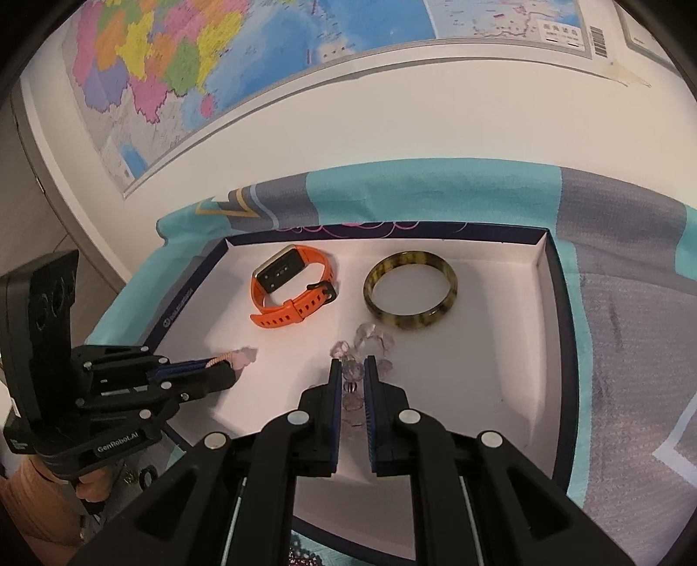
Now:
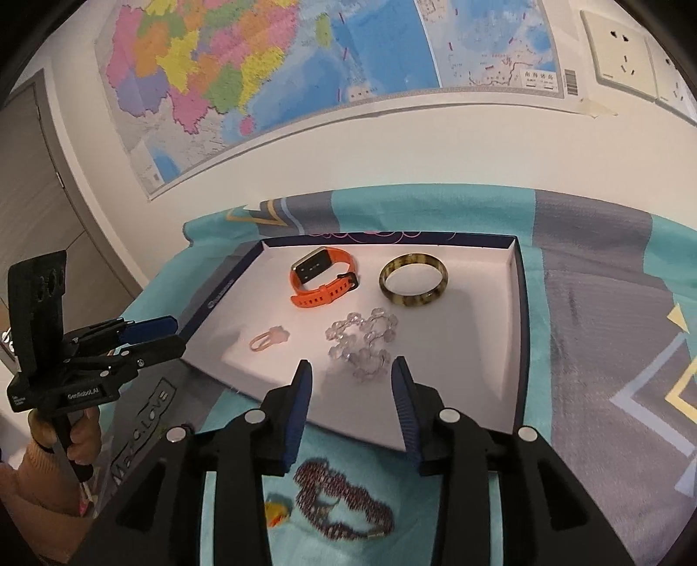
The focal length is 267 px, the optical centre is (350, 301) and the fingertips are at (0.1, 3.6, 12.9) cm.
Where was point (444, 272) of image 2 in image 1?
[452, 278]
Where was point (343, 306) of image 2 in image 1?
[318, 325]
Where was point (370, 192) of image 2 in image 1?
[352, 171]
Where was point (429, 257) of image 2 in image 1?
[431, 256]
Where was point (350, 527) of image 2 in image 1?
out of view
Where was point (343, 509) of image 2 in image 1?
out of view
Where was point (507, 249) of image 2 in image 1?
[535, 245]
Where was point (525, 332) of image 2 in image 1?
[570, 368]
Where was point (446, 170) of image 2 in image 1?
[447, 142]
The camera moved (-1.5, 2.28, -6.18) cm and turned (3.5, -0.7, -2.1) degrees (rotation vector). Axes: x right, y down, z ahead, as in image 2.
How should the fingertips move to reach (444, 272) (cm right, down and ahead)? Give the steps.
Same point in image 1: (452, 278)
Lens distortion: small
With the camera's turn undone = (452, 278) rotated by (-3.5, 0.7, 2.1) degrees = (456, 298)
Shift in y = 298 − 272 = 26 px
Pixels from centre = 298 − 301 = -3 px
Depth = (focal length × move down − pixels from centre × move ahead) ÷ shift = (267 × 2.28 − (-3) × (-6.18)) ÷ 26 = (608.76 − 18.54) ÷ 26 = 590.22 ÷ 26 = 22.7 cm
Right of the camera ≈ 8.3 cm
Down from the camera ≈ -2.6 cm
From the fingertips = (right, down, depth) − fingertips = (8.3, -2.6, 22.7) − (0.1, 3.6, 12.9) = (8.2, -6.2, 9.8) cm
Would closing now pinch that exact spot? no
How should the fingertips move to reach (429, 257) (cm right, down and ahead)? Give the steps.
Same point in image 1: (431, 256)
Lens distortion: small
With the camera's turn undone = (431, 256) rotated by (-3.5, 0.7, 2.1) degrees = (435, 276)
Shift in y = 276 − 257 = 19 px
Pixels from centre = 276 − 301 = -25 px
Depth = (focal length × move down − pixels from centre × move ahead) ÷ shift = (267 × 2.28 − (-25) × (-6.18)) ÷ 19 = (608.76 − 154.5) ÷ 19 = 454.26 ÷ 19 = 23.9 cm
Right of the camera ≈ 7.3 cm
Down from the camera ≈ -4.0 cm
From the fingertips = (right, down, depth) − fingertips = (7.3, -4.0, 23.9) − (0.1, 3.6, 12.9) = (7.2, -7.6, 11.0) cm
Would closing now pinch that exact spot? no
